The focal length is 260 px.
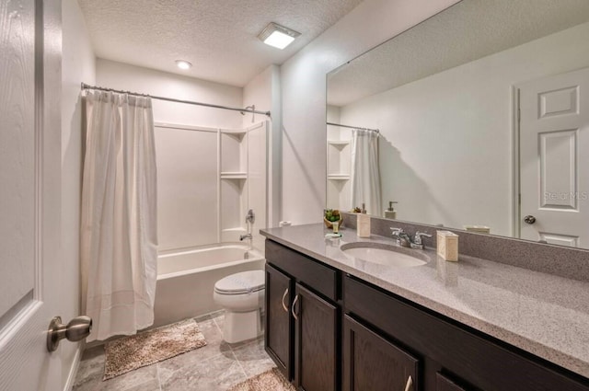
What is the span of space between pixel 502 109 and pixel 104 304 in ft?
8.75

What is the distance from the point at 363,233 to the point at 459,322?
893mm

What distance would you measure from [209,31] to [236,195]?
71.8 inches

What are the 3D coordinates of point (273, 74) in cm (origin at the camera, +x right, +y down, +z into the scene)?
(-21, -123, 262)

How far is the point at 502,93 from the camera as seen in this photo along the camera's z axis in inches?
44.0

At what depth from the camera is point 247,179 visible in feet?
10.2

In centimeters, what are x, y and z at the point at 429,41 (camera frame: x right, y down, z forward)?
(74, -85, 142)

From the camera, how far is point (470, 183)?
1237 millimetres

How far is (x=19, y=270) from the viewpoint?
0.41 metres

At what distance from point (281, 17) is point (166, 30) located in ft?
3.07

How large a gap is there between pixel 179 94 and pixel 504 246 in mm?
3165

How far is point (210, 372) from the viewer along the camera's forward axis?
1700 millimetres

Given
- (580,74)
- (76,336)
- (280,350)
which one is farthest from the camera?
(280,350)

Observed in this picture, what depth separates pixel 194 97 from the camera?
3002mm

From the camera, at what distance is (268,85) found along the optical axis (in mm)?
2697

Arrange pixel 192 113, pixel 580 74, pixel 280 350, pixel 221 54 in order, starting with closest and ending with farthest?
1. pixel 580 74
2. pixel 280 350
3. pixel 221 54
4. pixel 192 113

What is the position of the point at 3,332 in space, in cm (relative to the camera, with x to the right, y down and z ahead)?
(-40, 19, 36)

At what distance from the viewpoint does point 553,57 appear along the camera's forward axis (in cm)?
98

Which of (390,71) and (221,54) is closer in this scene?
(390,71)

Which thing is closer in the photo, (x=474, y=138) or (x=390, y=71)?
(x=474, y=138)

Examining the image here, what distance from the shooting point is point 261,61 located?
2.54m

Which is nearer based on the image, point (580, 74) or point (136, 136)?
point (580, 74)

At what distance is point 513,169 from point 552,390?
0.84 meters
